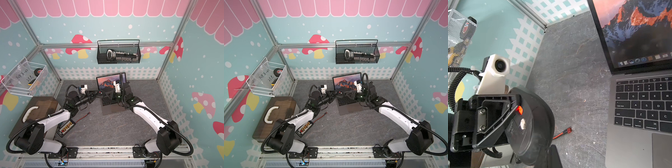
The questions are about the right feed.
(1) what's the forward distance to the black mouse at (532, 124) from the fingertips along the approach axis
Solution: Estimated 23 mm.
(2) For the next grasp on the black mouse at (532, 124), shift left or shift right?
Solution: Pretty sure it's left.
